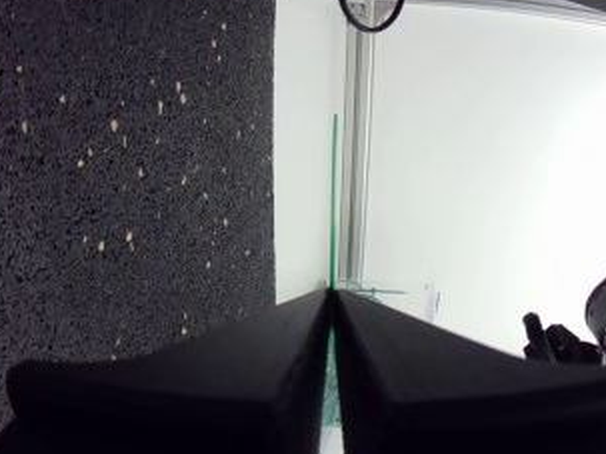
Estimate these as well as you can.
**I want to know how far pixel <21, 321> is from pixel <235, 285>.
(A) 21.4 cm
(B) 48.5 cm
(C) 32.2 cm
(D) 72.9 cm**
(A) 21.4 cm

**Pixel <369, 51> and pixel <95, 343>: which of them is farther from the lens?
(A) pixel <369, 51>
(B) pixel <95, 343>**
(A) pixel <369, 51>

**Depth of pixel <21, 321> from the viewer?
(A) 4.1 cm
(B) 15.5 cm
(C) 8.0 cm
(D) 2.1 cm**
(B) 15.5 cm

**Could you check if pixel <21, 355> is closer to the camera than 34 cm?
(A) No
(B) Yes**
(B) Yes

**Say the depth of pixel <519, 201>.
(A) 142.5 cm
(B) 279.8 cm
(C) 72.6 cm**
(C) 72.6 cm

